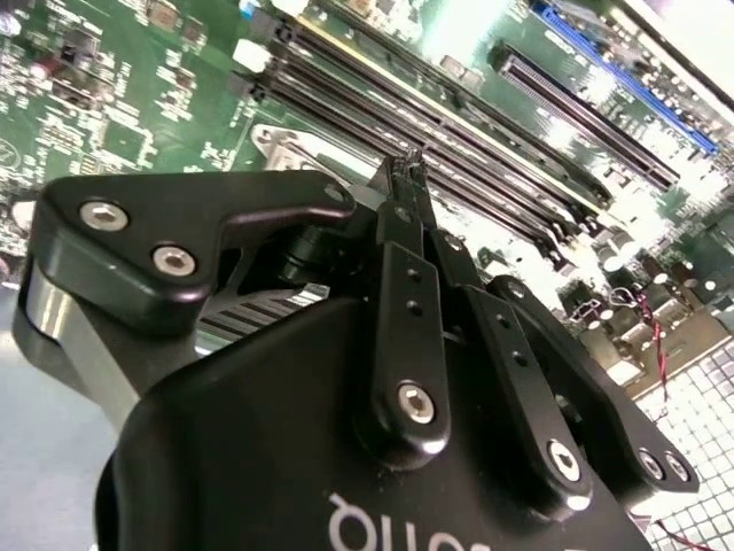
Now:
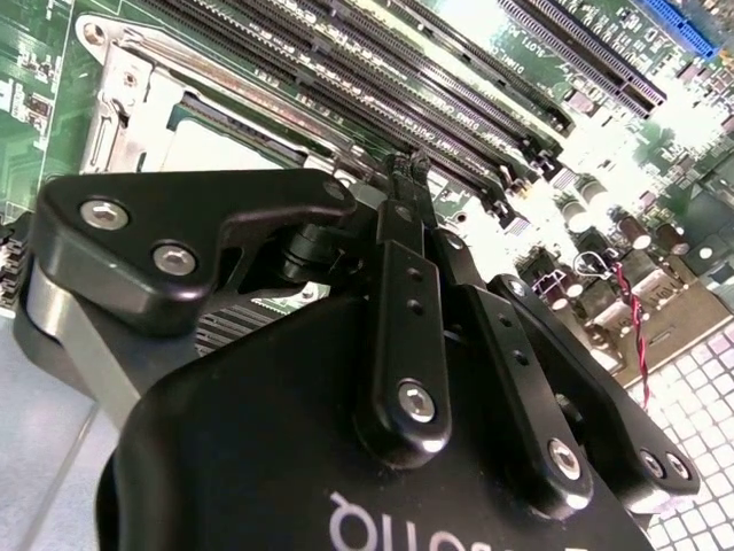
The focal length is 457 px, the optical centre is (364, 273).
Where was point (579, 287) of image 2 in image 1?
[610, 312]
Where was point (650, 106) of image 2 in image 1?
[669, 183]
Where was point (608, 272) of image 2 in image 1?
[634, 302]
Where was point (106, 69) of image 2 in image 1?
[269, 160]
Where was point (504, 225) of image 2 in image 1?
[557, 269]
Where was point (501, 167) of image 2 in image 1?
[554, 224]
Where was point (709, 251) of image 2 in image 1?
[713, 284]
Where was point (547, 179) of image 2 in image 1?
[592, 236]
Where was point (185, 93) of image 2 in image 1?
hidden
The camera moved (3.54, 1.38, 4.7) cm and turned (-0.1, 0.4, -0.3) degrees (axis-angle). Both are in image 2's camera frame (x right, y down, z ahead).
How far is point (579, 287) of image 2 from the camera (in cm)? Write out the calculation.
Match in image 1: (610, 312)
Lens distortion: small
Corrected for the turn = (610, 312) rotated by (0.1, -0.4, 0.3) degrees = (606, 312)
Parallax in x = 606 - 579 = 27 px
Pixels from centre = 606 - 364 = 242 px
Depth = (focal length * move right - pixels from centre * move ahead) / parallax = (457 * 3.54 - 242 * 4.7) / 27 = (1617.78 - 1137.4) / 27 = 480.38 / 27 = 17.8 cm
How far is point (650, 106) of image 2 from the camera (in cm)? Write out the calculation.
Match in image 1: (669, 183)
Lens distortion: small
Corrected for the turn = (669, 183) rotated by (0.1, -0.4, 0.3) degrees = (665, 184)
Parallax in y = 184 - 106 = 78 px
Pixels from centre = 184 - 273 = -89 px
Depth = (focal length * move down - pixels from centre * move ahead) / parallax = (457 * 1.38 - (-89) * 4.7) / 78 = (630.66 - (-418.3)) / 78 = 1048.96 / 78 = 13.4 cm
